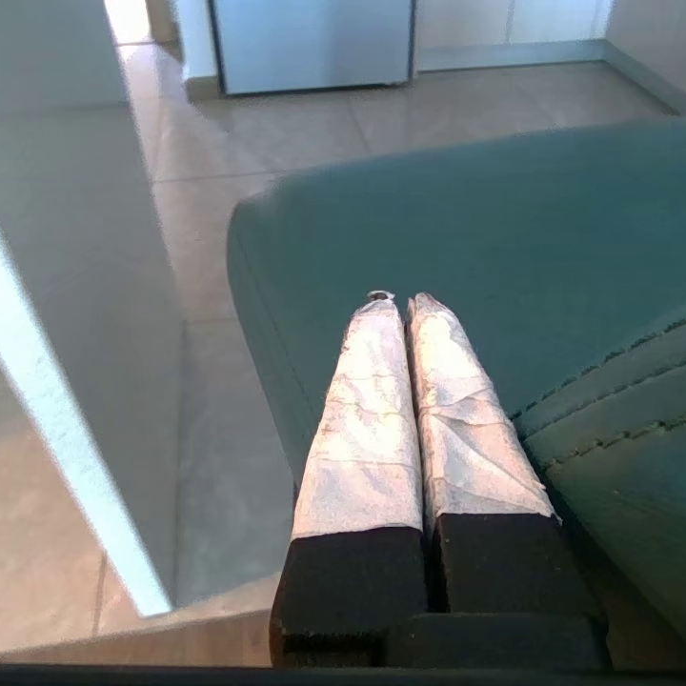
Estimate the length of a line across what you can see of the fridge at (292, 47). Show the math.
Real size ≈ 63.5 cm
Edges: (217, 47), (412, 47)
Apparent size = 412 - 217 = 195 px
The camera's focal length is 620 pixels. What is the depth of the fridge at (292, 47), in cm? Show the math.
Depth = focal length · real size / apparent size = 620 · 63.5 / 195 = 201.9 cm
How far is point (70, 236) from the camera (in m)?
0.577
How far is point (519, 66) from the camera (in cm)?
226.5
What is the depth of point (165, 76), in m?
2.157
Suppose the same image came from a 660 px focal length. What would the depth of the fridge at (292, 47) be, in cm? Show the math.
Depth = focal length · real size / apparent size = 660 · 63.5 / 195 = 214.9 cm
